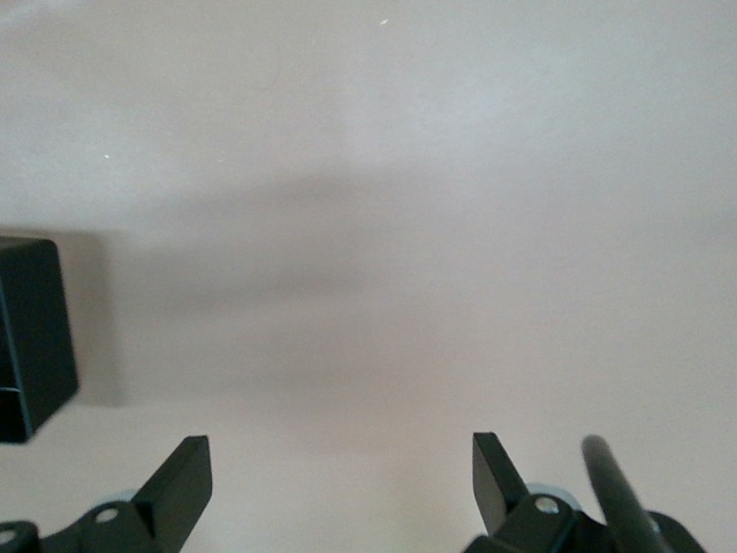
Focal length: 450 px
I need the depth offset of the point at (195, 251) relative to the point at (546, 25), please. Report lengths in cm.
~9.7 cm.
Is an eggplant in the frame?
No.
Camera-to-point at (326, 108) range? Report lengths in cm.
~51.0 cm.
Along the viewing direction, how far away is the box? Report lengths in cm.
~51.6 cm.
